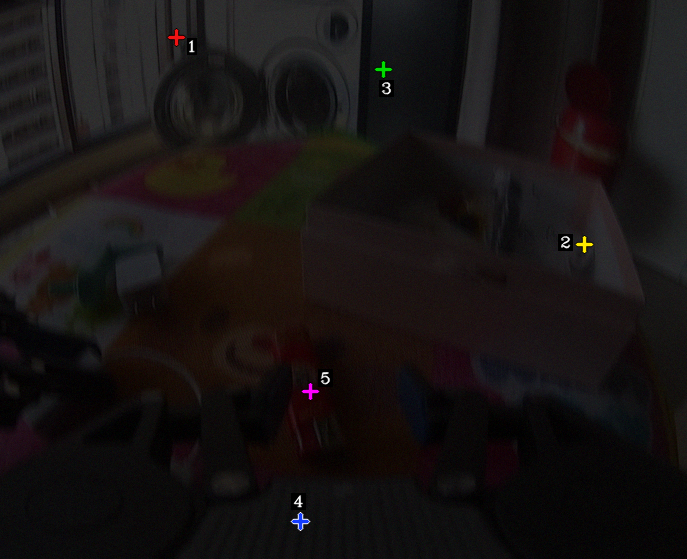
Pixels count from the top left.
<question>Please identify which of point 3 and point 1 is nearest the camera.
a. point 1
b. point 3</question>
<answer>b</answer>
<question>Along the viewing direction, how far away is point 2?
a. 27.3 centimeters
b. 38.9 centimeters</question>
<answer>a</answer>
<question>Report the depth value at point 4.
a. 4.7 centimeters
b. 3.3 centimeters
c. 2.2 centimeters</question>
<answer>a</answer>
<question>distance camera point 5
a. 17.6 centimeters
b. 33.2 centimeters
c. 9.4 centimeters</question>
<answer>a</answer>
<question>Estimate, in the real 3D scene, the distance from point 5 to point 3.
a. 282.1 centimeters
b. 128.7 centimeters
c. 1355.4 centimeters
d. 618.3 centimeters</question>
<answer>b</answer>
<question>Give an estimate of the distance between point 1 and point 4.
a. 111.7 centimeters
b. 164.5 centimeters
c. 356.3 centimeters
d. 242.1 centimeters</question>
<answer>d</answer>
